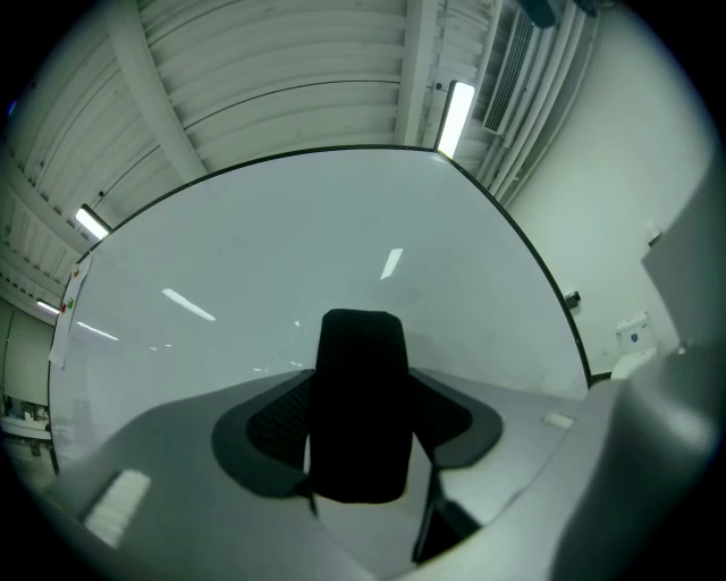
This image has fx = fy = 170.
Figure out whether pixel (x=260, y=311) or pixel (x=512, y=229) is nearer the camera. Pixel (x=260, y=311).
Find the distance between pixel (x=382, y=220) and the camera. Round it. 17 cm.
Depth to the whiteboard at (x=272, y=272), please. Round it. 13 cm.
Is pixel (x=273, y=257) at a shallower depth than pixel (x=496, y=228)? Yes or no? Yes.
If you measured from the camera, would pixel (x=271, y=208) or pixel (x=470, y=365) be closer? Pixel (x=470, y=365).
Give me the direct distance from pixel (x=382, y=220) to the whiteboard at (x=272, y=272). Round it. 12 cm.
